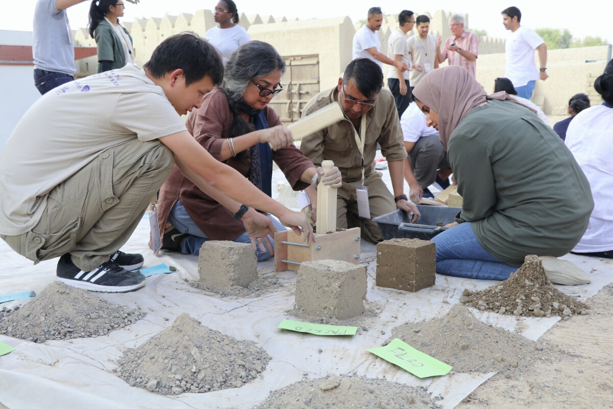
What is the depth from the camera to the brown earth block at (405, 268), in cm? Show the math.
Edge pixels: (376, 265), (435, 265)
Real span across the view ≈ 33.3 cm
Span in pixels = 435 - 376 = 59 px
Focal length ≈ 550 px
Depth = focal length * real span / span in pixels = 550 * 33.3 / 59 = 310.4 cm
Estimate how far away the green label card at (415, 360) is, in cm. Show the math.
Edge pixels: (368, 350), (451, 369)
Real span across the view ≈ 32.9 cm
Span in pixels = sqrt((451 - 368)^2 + (369 - 350)^2) = 85 px
Depth = focal length * real span / span in pixels = 550 * 32.9 / 85 = 212.9 cm
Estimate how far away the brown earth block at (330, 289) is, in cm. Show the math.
Edge pixels: (295, 289), (367, 289)
Real span across the view ≈ 33.8 cm
Span in pixels = 367 - 295 = 72 px
Depth = focal length * real span / span in pixels = 550 * 33.8 / 72 = 258.2 cm
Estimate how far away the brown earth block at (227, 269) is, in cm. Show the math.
Edge pixels: (198, 265), (257, 265)
Real span across the view ≈ 33.0 cm
Span in pixels = 257 - 198 = 59 px
Depth = focal length * real span / span in pixels = 550 * 33.0 / 59 = 307.6 cm
